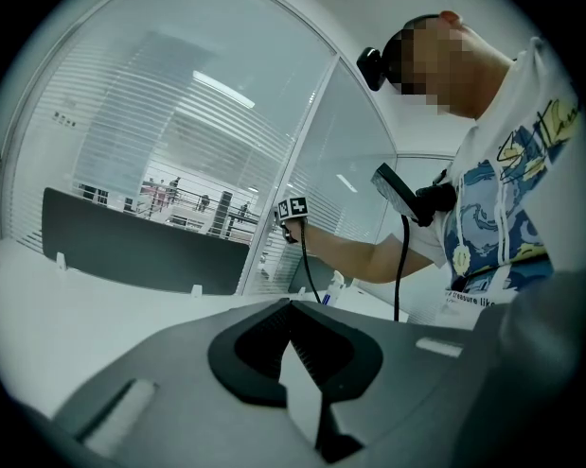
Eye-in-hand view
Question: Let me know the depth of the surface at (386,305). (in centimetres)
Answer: about 110.5 centimetres

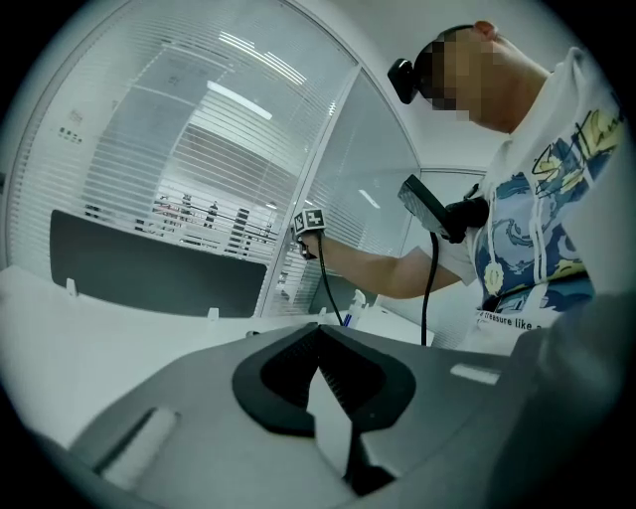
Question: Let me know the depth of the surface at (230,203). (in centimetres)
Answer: about 46.4 centimetres

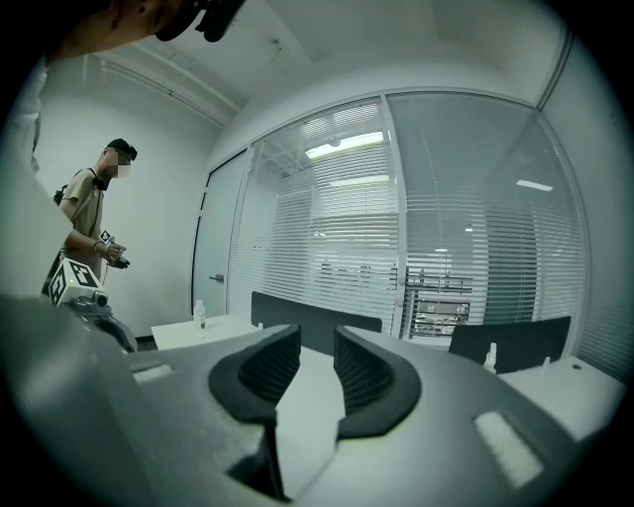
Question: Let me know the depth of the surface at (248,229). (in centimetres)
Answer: about 110.1 centimetres

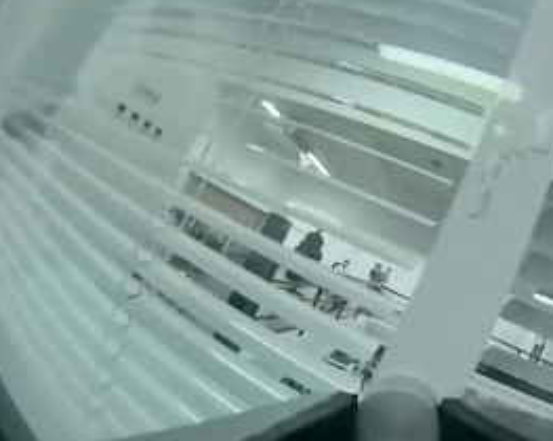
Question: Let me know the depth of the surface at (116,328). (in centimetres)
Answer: about 21.2 centimetres

